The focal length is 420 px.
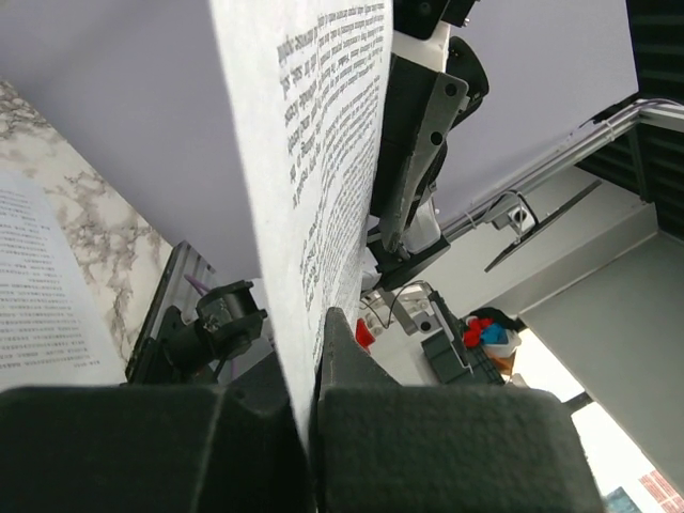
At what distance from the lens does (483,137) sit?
0.834 meters

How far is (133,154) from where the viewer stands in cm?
72.7

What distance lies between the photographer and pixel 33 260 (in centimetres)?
47.1

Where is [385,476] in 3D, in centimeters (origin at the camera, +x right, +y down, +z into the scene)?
(0.3, 1.5, 2.9)

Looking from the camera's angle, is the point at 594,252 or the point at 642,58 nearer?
the point at 642,58

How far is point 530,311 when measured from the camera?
3.330 metres

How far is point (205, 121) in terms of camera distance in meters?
0.727

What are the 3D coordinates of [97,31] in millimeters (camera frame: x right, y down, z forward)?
(-379, -352, 633)

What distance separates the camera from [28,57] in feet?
2.070

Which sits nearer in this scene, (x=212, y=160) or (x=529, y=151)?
(x=212, y=160)

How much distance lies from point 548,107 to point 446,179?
242 millimetres

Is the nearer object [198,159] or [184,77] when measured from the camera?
[184,77]

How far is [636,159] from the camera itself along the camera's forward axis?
302.7cm

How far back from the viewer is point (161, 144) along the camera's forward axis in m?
0.729

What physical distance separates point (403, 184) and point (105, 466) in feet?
0.723

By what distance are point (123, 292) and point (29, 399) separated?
24.41 inches

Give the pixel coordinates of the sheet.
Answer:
(321, 160)

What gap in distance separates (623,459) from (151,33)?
118.17 inches
